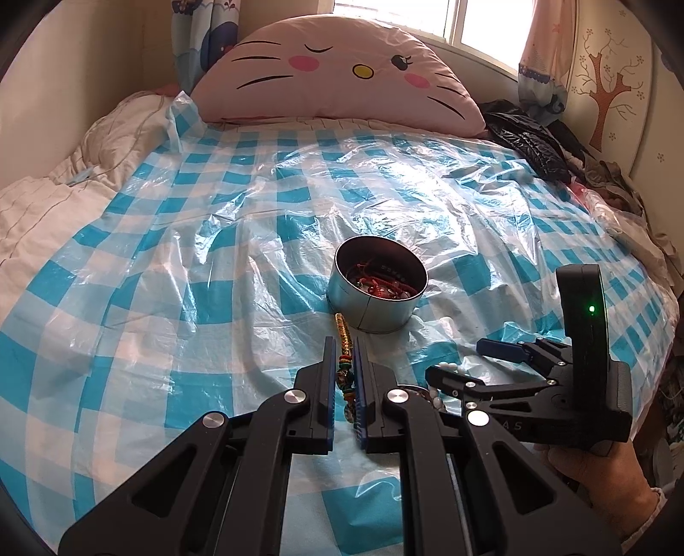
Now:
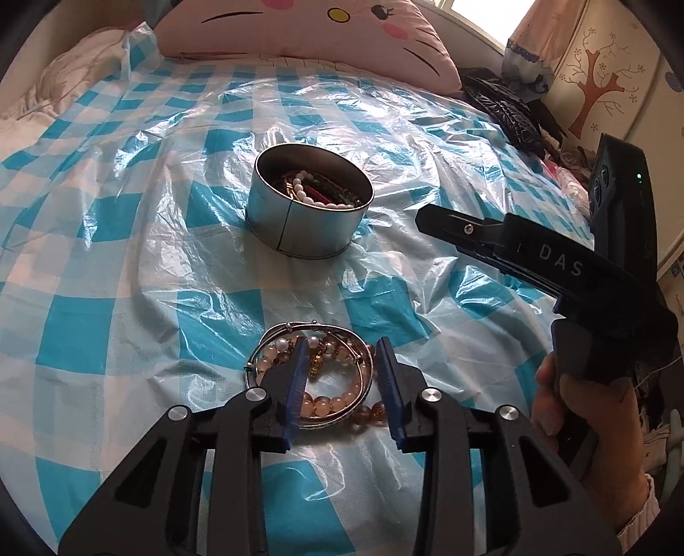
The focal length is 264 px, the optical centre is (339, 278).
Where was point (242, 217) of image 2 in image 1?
[325, 302]
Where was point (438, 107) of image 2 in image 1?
[468, 152]
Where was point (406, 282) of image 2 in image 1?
[457, 343]
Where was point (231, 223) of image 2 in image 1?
[319, 310]
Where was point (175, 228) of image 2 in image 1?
[274, 316]
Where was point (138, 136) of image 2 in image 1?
[210, 220]
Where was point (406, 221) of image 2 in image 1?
[452, 290]
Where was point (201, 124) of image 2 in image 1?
[267, 208]
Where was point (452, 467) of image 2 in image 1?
on the gripper
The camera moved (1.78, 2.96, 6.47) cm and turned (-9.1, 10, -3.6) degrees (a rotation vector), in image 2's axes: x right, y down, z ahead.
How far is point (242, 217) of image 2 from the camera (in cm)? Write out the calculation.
In image 1: (325, 302)
Lens distortion: too large to triangulate
Depth ≈ 20.0 cm
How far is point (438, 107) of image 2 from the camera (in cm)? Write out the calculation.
In image 1: (468, 152)
Lens distortion: too large to triangulate
Depth ≈ 63.8 cm
